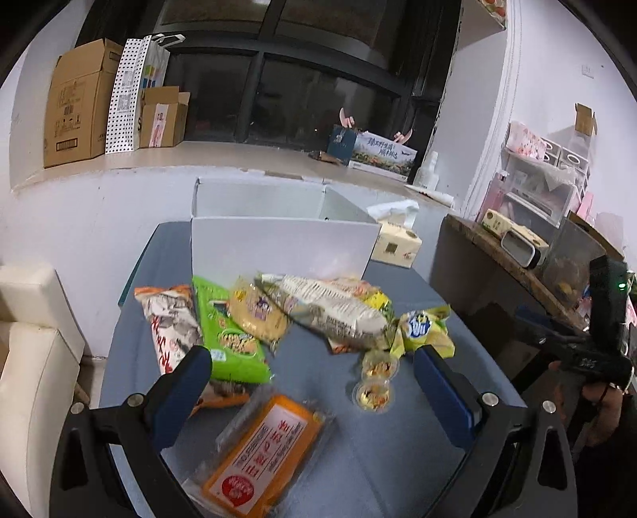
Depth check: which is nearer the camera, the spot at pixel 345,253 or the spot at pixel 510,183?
spot at pixel 345,253
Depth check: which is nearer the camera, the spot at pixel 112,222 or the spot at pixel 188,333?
spot at pixel 188,333
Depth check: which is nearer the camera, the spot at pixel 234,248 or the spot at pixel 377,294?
spot at pixel 234,248
